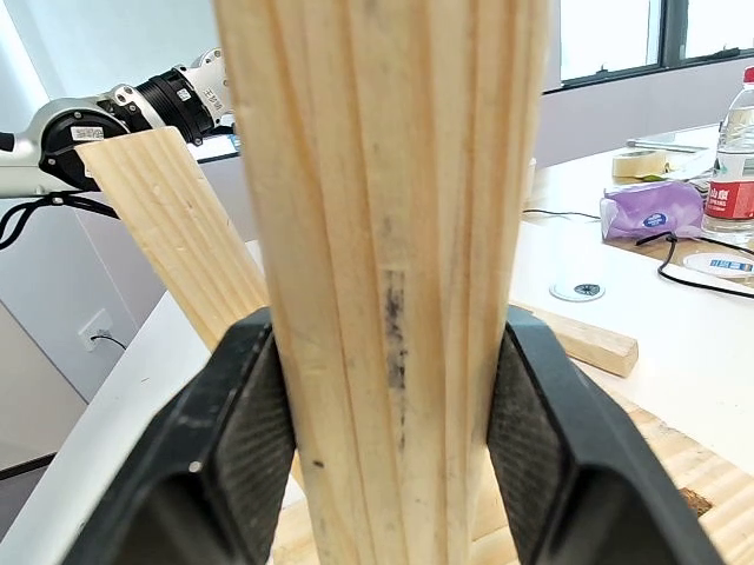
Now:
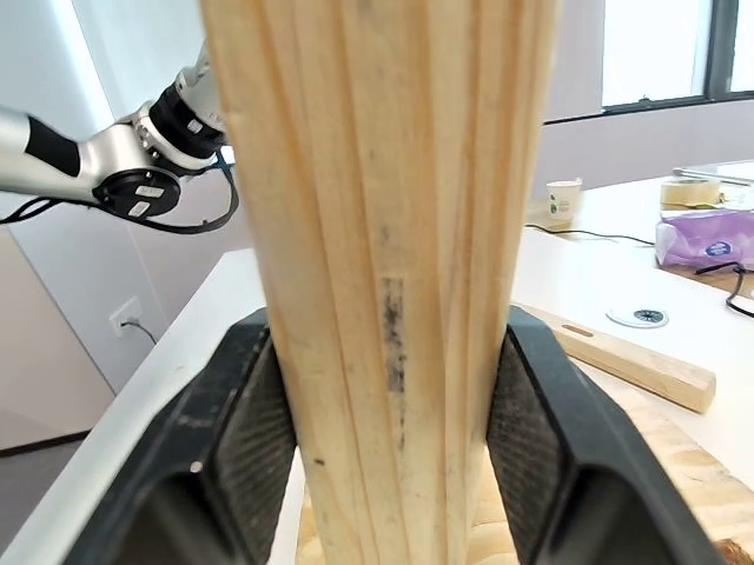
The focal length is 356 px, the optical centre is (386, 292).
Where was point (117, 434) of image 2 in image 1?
[83, 450]
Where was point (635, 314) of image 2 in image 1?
[575, 289]
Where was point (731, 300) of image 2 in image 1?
[662, 269]
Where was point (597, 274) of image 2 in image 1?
[545, 253]
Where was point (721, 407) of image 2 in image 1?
[644, 371]
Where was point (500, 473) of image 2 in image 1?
on the gripper
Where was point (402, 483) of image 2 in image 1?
moved
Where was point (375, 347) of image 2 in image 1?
moved
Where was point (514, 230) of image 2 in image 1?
on the gripper
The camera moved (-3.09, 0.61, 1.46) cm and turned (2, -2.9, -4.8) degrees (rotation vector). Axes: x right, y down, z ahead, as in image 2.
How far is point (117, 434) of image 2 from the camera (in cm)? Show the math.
Same point in image 1: (83, 450)
Lens distortion: small
Without the rotation = (83, 450) rotated by (-2, 2.9, 4.8) degrees = (97, 433)
Disparity in x = 97 - 117 = -20 px
Pixels from centre = 97 - 386 = -289 px
Depth = (focal length * move right - pixels from centre * move ahead) / disparity = (356 * (-3.09) - (-289) * 1.46) / (-20) = (-1100.04 - (-421.94)) / (-20) = -678.1 / (-20) = 33.9 cm
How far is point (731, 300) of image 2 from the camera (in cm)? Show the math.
Same point in image 1: (662, 269)
Lens distortion: small
Without the rotation = (662, 269) rotated by (-2, 2.9, 4.8) degrees = (692, 306)
Disparity in x = 692 - 731 = -39 px
Pixels from centre = 692 - 386 = 306 px
Depth = (focal length * move right - pixels from centre * move ahead) / disparity = (356 * (-3.09) - 306 * 1.46) / (-39) = (-1100.04 - 446.76) / (-39) = -1546.8 / (-39) = 39.7 cm
